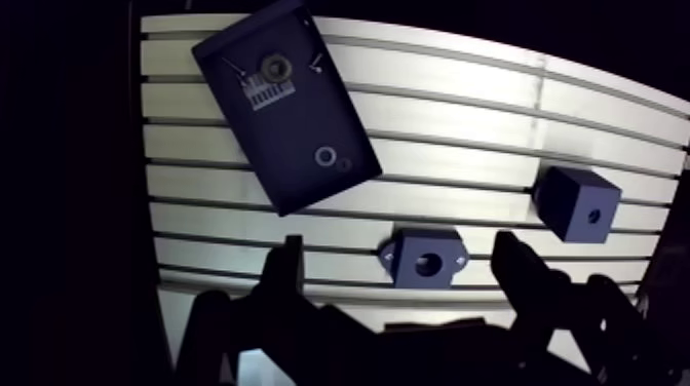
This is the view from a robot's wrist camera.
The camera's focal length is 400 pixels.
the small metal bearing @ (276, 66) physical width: 0.032 meters
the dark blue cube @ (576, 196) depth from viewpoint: 0.393 meters
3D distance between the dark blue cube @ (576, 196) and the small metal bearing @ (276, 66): 0.368 meters
